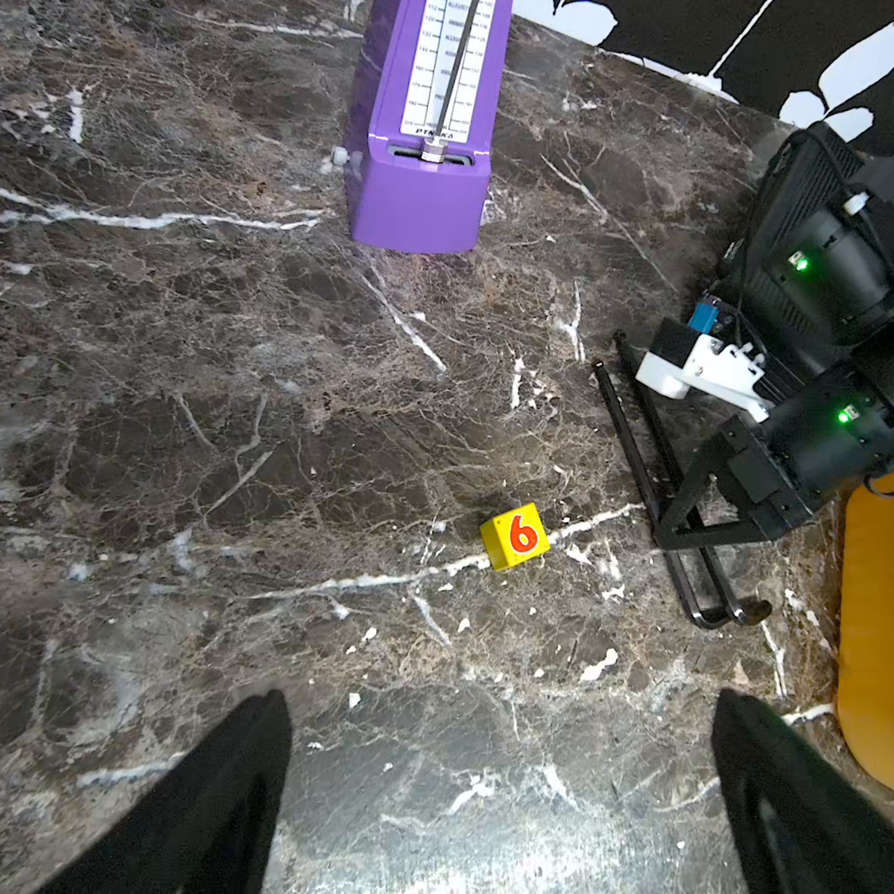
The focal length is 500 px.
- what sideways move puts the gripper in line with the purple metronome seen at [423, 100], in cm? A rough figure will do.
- About 5 centimeters left.
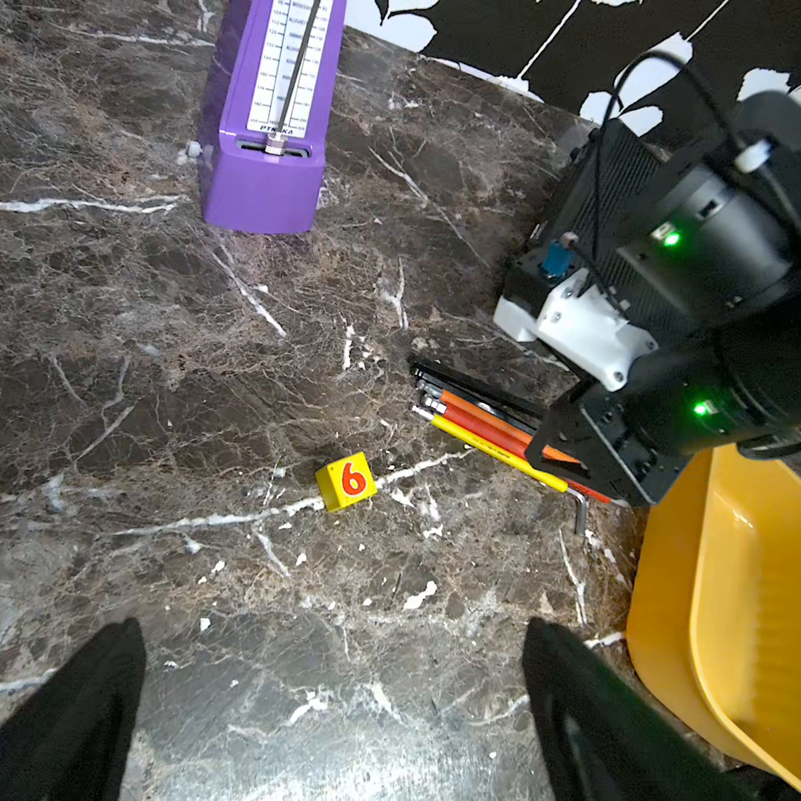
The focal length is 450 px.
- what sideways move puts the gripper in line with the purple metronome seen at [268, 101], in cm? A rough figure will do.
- About 5 centimeters left.
